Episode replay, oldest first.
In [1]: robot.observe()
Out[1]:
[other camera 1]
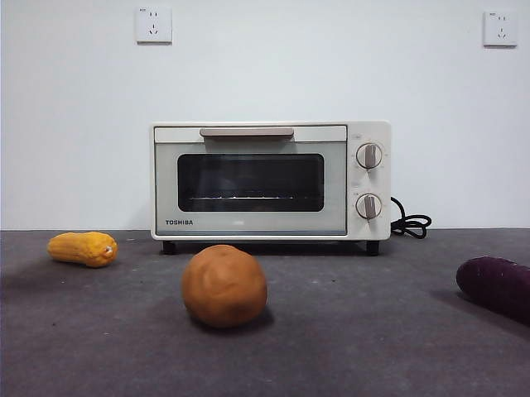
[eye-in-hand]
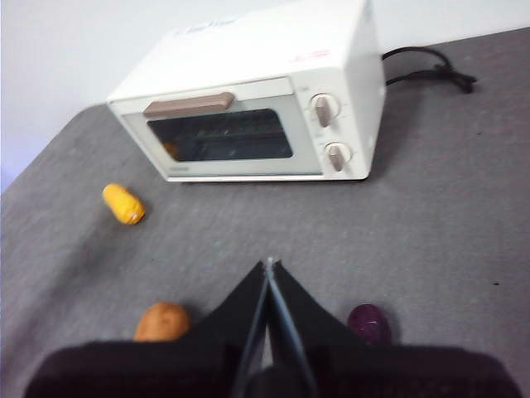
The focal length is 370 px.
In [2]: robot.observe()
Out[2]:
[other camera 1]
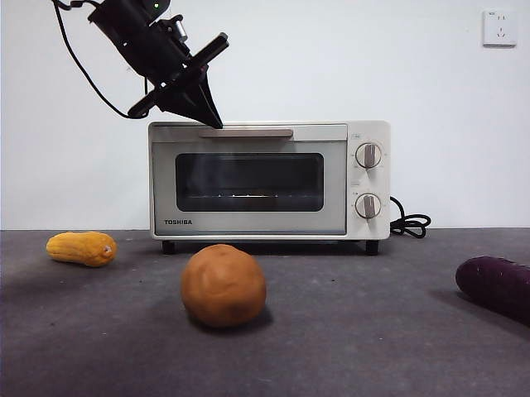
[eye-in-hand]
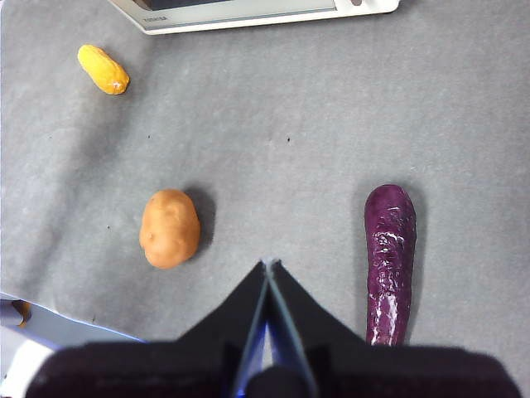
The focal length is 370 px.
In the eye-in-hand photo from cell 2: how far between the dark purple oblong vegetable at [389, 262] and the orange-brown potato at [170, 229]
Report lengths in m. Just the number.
0.225
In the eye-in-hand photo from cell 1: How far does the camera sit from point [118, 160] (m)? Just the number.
0.826
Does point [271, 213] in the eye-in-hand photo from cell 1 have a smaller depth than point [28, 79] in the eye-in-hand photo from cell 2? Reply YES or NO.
YES
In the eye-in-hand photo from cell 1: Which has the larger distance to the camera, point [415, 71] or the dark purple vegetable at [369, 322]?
point [415, 71]
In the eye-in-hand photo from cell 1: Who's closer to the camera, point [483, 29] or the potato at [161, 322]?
potato at [161, 322]
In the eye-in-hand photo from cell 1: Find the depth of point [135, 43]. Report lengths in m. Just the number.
0.902
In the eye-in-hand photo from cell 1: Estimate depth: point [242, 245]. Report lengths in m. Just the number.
0.544
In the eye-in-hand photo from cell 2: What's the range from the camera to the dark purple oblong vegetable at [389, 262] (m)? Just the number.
0.310
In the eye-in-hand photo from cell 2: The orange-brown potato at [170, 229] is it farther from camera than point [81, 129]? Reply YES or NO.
NO
